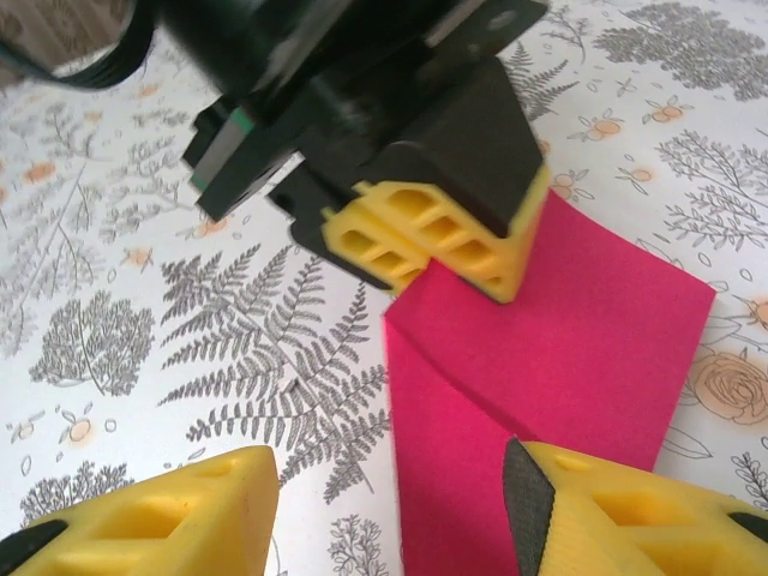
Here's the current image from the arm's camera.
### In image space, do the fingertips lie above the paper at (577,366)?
no

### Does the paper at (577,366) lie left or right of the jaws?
right

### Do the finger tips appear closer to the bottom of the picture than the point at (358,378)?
yes

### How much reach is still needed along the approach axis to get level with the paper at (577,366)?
5.5 cm

